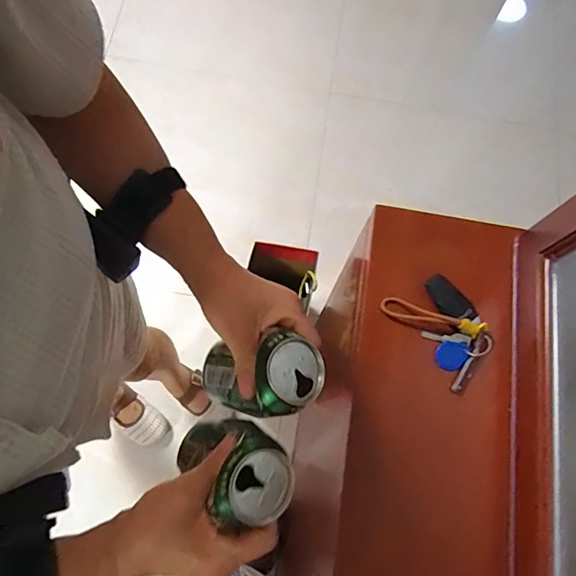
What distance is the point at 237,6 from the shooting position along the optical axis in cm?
206.5

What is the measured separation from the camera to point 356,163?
1670 millimetres

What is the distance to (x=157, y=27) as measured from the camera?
1979mm

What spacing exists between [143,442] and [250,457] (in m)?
0.968

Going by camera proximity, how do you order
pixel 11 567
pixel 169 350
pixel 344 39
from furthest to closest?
pixel 344 39, pixel 169 350, pixel 11 567

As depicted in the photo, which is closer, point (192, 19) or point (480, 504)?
point (480, 504)

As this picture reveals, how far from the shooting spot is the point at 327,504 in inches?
48.26

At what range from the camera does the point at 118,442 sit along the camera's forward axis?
4.066 ft

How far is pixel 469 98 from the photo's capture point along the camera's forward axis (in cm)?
178.3

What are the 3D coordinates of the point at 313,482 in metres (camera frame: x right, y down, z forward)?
(0.071, 0.538, 1.250)

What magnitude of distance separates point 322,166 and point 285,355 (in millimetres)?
1472

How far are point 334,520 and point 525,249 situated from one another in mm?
951

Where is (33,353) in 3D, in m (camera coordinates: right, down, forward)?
(-0.136, 0.035, 0.241)

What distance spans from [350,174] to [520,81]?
772 millimetres

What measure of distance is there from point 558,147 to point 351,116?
2.441 ft

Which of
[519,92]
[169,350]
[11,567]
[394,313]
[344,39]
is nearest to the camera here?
[11,567]

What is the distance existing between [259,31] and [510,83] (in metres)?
1.082

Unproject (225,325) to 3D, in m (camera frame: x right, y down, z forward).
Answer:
(-0.053, 0.032, 0.387)

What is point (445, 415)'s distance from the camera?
56.9cm

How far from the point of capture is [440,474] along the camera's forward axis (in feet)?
1.917

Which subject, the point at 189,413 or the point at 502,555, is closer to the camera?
the point at 502,555

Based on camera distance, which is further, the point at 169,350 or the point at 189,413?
the point at 189,413

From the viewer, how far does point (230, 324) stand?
0.385 meters
